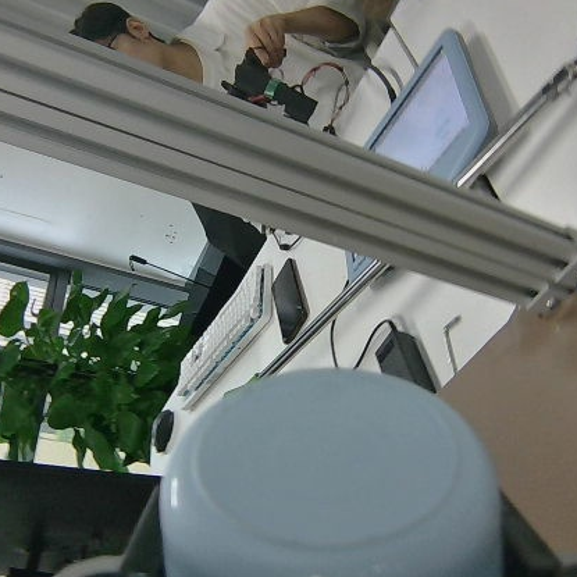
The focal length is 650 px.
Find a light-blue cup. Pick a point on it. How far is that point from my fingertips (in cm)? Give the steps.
Where the fingertips would meet: at (324, 510), depth ≈ 16.0 cm
Light-blue cup: at (324, 490), depth ≈ 11.1 cm
Forward = object depth − fingertip depth = 11.1 − 16.0 = -4.9 cm
Right of the fingertips ≈ -0.4 cm
Down from the fingertips ≈ -2.1 cm
Straight-line distance = √(forward² + right² + down²) = √((-4.9)² + (-0.4)² + (-2.1)²) = 5.3 cm
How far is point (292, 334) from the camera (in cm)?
106.5
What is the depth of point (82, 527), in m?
1.02
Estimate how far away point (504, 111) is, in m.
0.73
